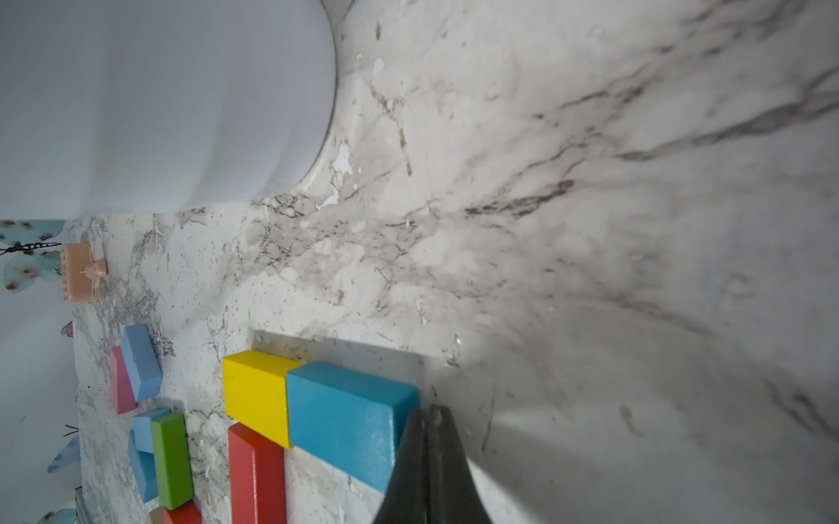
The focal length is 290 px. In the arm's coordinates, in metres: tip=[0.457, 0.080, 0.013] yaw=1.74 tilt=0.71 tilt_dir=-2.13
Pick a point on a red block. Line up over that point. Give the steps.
Red block: at (258, 474)
Where the gripper would land: (435, 417)
Offset right in the image ~ -0.094 m
Offset up in the image ~ -0.049 m
Image right, in the arm's axes = (cos(yaw), sin(yaw)) = (cos(1.74), sin(1.74)) = (-0.168, 0.986)
Image up, in the arm's axes = (-sin(yaw), cos(yaw)) = (-0.986, -0.168)
Move = offset right * image right + offset up * image up = -0.094 * (-0.168, 0.986) + (-0.049) * (-0.986, -0.168) = (0.064, -0.084) m
Goal = tip + move = (0.457, 0.080) + (0.064, -0.084) = (0.521, -0.004) m
Distance to move = sqrt(0.064**2 + (-0.084)**2) = 0.106 m
Lined up before the move (within 0.02 m)? 0.106 >= 0.02, so no
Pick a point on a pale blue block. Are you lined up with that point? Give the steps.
Pale blue block: at (144, 419)
Where the gripper would land: (435, 417)
Offset right in the image ~ -0.285 m
Offset up in the image ~ -0.080 m
Image right, in the arm's axes = (cos(yaw), sin(yaw)) = (cos(1.74), sin(1.74)) = (-0.168, 0.986)
Image up, in the arm's axes = (-sin(yaw), cos(yaw)) = (-0.986, -0.168)
Move = offset right * image right + offset up * image up = -0.285 * (-0.168, 0.986) + (-0.080) * (-0.986, -0.168) = (0.127, -0.268) m
Goal = tip + move = (0.457, 0.080) + (0.127, -0.268) = (0.584, -0.188) m
Distance to move = sqrt(0.127**2 + (-0.268)**2) = 0.297 m
Lined up (within 0.02 m)? 0.297 >= 0.02, so no
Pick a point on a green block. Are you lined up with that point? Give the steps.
Green block: at (173, 468)
Where the gripper would land: (435, 417)
Offset right in the image ~ -0.229 m
Offset up in the image ~ -0.101 m
Image right, in the arm's axes = (cos(yaw), sin(yaw)) = (cos(1.74), sin(1.74)) = (-0.168, 0.986)
Image up, in the arm's axes = (-sin(yaw), cos(yaw)) = (-0.986, -0.168)
Move = offset right * image right + offset up * image up = -0.229 * (-0.168, 0.986) + (-0.101) * (-0.986, -0.168) = (0.138, -0.209) m
Goal = tip + move = (0.457, 0.080) + (0.138, -0.209) = (0.595, -0.129) m
Distance to move = sqrt(0.138**2 + (-0.209)**2) = 0.250 m
Lined up (within 0.02 m)? 0.250 >= 0.02, so no
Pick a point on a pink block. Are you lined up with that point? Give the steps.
Pink block: at (123, 401)
Where the gripper would land: (435, 417)
Offset right in the image ~ -0.377 m
Offset up in the image ~ -0.092 m (measured parallel to the ground, though from here the point appears above the landing spot)
Image right, in the arm's axes = (cos(yaw), sin(yaw)) = (cos(1.74), sin(1.74)) = (-0.168, 0.986)
Image up, in the arm's axes = (-sin(yaw), cos(yaw)) = (-0.986, -0.168)
Move = offset right * image right + offset up * image up = -0.377 * (-0.168, 0.986) + (-0.092) * (-0.986, -0.168) = (0.154, -0.356) m
Goal = tip + move = (0.457, 0.080) + (0.154, -0.356) = (0.611, -0.276) m
Distance to move = sqrt(0.154**2 + (-0.356)**2) = 0.388 m
Lined up (within 0.02 m)? 0.388 >= 0.02, so no
